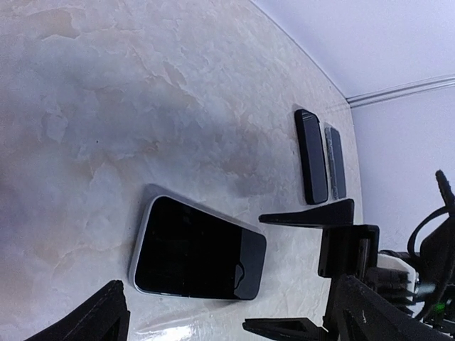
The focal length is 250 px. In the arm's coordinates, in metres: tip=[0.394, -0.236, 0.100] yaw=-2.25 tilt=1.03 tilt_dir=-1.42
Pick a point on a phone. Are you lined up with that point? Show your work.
Phone: pixel (195, 252)
Spot straight below the gripper: (135, 269)
Gap right in the picture ≈ 0.051 m
Gap up in the picture ≈ 0.009 m
Picture right, in the arm's axes = (cos(yaw), sin(yaw)) = (cos(-2.25), sin(-2.25)) = (-0.628, -0.778)
Picture up, in the arm's axes = (-sin(yaw), cos(yaw)) = (0.778, -0.628)
Move = gap right × picture right + gap up × picture up = 0.051 × (-0.628, -0.778) + 0.009 × (0.778, -0.628) = (-0.025, -0.045) m
Goal = tip + move = (0.394, -0.236) + (-0.025, -0.045) = (0.369, -0.281) m
Length of the move = √((-0.025)² + (-0.045)²) = 0.051 m
Lined up (within 0.02 m)? 0.051 ≥ 0.02, so no
